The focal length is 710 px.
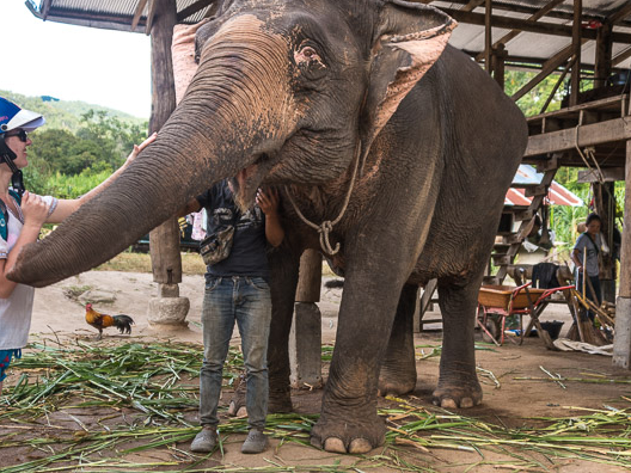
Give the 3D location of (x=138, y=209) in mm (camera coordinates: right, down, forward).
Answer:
(-578, -87, 2305)

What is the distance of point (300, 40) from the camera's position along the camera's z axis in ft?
10.1

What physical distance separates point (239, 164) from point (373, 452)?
1.80 metres

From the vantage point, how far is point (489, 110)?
527cm

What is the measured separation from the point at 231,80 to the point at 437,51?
106cm

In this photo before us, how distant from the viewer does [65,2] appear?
8.68 m

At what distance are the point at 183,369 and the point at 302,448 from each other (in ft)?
7.12

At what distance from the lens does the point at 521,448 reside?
4.04m

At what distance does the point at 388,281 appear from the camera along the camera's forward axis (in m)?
3.81

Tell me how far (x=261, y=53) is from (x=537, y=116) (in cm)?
713

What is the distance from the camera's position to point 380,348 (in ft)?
12.6

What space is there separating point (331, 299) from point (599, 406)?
8.37 m

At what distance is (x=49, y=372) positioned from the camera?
5343mm

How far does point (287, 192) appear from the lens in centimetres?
369

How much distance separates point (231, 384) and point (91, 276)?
6.56 meters

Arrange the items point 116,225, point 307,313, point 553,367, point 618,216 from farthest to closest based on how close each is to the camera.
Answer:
point 618,216 → point 553,367 → point 307,313 → point 116,225

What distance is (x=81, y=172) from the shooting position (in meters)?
34.2

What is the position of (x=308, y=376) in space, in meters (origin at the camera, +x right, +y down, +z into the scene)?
(-0.05, 1.11, 5.59)

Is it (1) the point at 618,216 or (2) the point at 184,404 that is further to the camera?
(1) the point at 618,216

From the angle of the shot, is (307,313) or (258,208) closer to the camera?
(258,208)

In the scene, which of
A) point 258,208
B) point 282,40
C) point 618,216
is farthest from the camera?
point 618,216

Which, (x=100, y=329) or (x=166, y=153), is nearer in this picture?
(x=166, y=153)

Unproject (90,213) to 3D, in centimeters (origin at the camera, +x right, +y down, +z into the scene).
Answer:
(-69, -7, 218)
